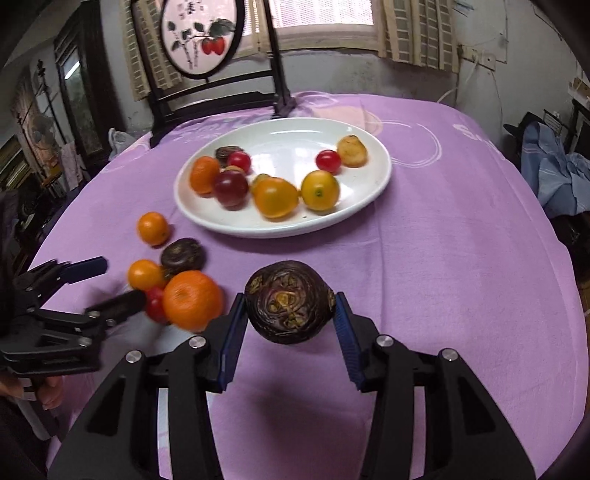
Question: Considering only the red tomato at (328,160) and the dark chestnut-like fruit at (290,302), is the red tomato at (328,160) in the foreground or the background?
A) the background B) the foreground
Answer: A

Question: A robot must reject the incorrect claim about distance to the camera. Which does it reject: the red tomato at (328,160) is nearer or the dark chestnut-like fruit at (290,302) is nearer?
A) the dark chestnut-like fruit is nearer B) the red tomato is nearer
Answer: B

